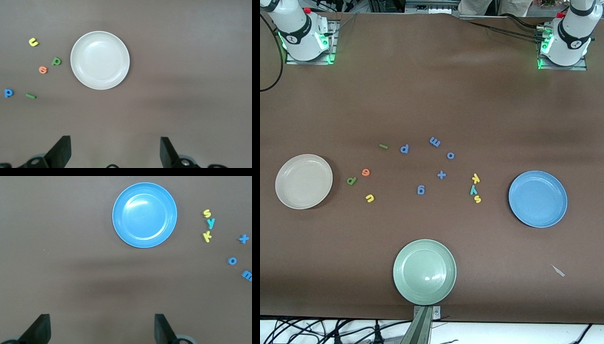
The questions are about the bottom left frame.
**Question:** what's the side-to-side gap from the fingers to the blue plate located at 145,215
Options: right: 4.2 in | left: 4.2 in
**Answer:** right: 4.2 in

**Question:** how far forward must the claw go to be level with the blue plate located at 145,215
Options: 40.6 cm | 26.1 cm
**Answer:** 40.6 cm

